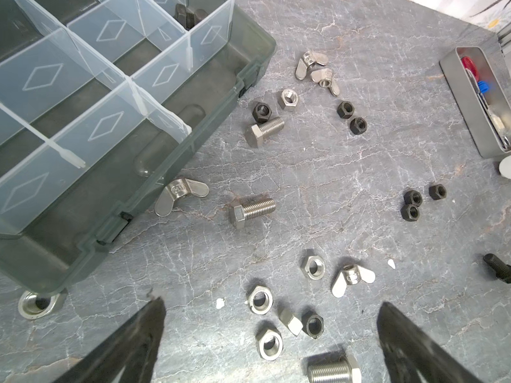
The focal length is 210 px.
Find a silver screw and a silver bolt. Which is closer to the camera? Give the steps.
Silver screw: pixel (340, 367), depth ~ 21.8 cm
Silver bolt: pixel (260, 132), depth ~ 24.3 cm
Depths: 21.8 < 24.3
Closer to the camera: silver screw
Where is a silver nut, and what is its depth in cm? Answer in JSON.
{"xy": [268, 338], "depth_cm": 21.6}
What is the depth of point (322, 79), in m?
0.302
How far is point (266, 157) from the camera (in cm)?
26.4
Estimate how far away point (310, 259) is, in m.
0.237
